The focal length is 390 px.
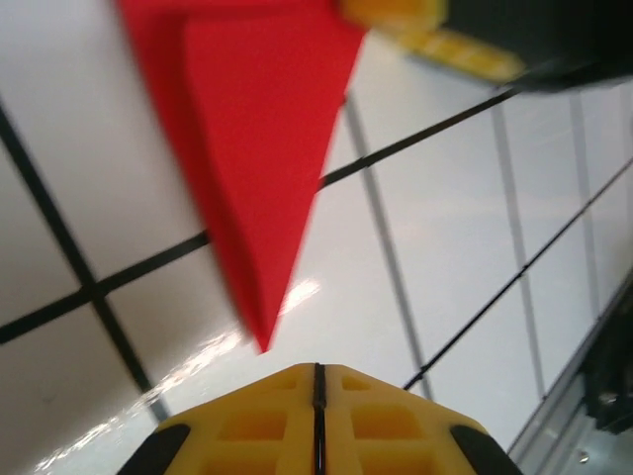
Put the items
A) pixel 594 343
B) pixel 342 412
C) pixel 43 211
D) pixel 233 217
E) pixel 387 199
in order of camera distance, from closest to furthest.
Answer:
pixel 342 412, pixel 43 211, pixel 233 217, pixel 387 199, pixel 594 343

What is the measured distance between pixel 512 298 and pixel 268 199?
174mm

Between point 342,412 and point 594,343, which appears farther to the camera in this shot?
point 594,343

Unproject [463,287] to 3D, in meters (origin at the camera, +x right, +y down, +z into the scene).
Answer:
(0.074, 0.024, 0.194)

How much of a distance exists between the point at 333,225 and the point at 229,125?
52 mm

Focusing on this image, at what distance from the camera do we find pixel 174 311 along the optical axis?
0.359 ft

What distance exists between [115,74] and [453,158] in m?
0.143

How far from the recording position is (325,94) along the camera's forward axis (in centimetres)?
13.0

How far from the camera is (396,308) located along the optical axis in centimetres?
16.5

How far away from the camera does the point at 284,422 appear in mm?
70

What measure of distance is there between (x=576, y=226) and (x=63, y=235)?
30.6cm

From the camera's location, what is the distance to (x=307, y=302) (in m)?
0.137

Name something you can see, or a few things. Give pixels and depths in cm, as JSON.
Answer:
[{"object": "white tiled counter", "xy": [425, 257], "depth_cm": 17.4}, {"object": "red paper", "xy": [252, 148], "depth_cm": 11.4}]

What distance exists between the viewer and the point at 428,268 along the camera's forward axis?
0.579 ft

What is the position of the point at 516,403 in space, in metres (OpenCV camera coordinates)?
(0.124, 0.100, 0.238)

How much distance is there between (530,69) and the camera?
4.67 inches

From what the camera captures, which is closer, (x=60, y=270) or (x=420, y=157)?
(x=60, y=270)

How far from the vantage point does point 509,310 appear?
0.225 metres
